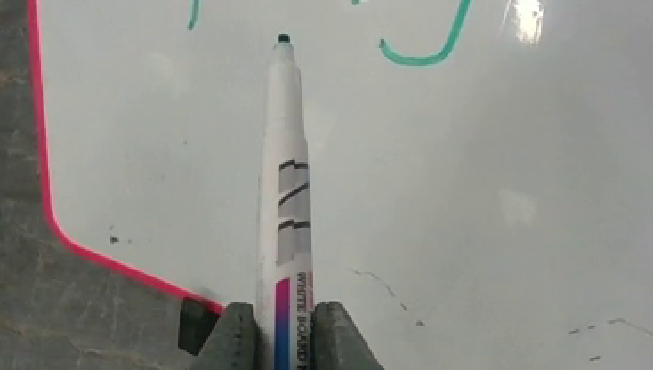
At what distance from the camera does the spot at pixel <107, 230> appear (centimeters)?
I'd estimate 42.5 cm.
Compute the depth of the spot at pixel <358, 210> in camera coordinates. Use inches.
13.4 in.
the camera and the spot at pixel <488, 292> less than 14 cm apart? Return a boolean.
False
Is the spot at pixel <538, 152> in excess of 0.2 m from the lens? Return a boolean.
True
